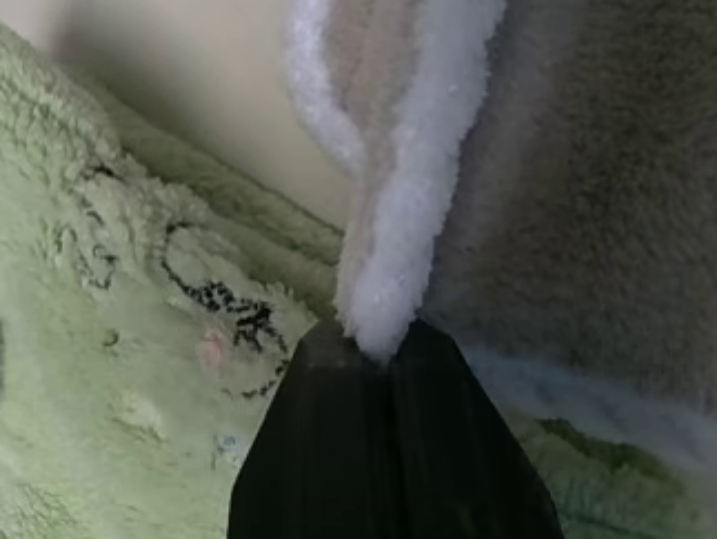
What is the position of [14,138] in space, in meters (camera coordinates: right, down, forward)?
(-0.060, -0.023, 0.148)

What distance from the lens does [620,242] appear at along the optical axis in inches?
5.14

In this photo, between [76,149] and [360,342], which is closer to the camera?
[360,342]

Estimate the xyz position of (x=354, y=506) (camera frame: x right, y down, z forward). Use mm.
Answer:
(-1, 21, 80)

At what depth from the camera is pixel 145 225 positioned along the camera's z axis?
0.463 ft

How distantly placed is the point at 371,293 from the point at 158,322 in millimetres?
51

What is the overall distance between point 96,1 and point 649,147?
13.0 cm

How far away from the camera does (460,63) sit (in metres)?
0.11

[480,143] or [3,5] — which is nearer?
[480,143]

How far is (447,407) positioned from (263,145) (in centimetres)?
10.2

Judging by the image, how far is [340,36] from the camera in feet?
0.54

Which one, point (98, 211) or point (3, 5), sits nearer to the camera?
point (98, 211)

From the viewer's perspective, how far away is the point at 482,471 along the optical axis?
85 mm

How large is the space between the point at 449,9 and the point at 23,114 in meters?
0.08

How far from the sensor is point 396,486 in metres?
0.09

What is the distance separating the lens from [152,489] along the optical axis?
0.526 feet

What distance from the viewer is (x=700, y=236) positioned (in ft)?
0.42
